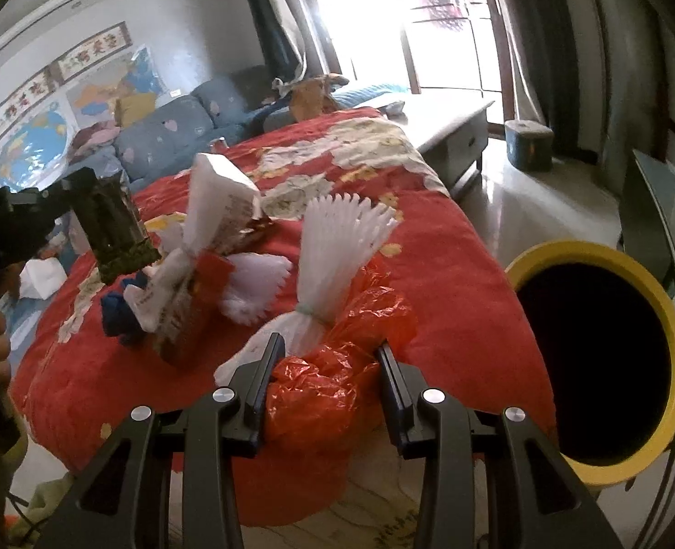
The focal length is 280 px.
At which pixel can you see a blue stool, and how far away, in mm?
(527, 146), 1163 mm

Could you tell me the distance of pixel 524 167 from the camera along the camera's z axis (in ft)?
4.140

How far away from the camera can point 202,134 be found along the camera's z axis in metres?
2.160

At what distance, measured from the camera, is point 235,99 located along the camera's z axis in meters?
2.280

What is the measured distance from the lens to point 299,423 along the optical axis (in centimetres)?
7.9

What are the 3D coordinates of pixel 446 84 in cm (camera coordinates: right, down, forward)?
(89.8, -152.9, 177.1)

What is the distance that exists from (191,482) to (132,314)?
23.4 centimetres

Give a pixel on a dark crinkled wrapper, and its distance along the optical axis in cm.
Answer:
(116,228), 14.2 cm

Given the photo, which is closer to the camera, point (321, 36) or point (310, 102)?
point (310, 102)

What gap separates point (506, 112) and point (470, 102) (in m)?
0.827

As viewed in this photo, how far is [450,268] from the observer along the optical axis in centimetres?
19.0

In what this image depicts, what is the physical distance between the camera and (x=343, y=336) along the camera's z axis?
0.378 feet

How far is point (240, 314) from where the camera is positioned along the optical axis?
19.0 cm

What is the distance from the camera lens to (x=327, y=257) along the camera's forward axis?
0.151 m

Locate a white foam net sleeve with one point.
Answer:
(338,247)

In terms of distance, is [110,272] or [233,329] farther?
[233,329]

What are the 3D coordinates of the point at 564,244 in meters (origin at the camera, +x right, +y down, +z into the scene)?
(0.265, -0.034, 0.247)

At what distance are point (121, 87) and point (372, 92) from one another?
7.753ft

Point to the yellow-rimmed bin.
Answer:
[601, 351]

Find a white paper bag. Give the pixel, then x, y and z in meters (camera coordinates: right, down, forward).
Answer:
[221,200], at (-0.087, -0.055, 0.192)

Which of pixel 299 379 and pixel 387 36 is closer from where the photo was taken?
pixel 299 379

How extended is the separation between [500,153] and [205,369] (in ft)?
6.348

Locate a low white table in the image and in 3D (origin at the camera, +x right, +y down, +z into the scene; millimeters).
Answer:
[450, 119], at (447, -607, 918)
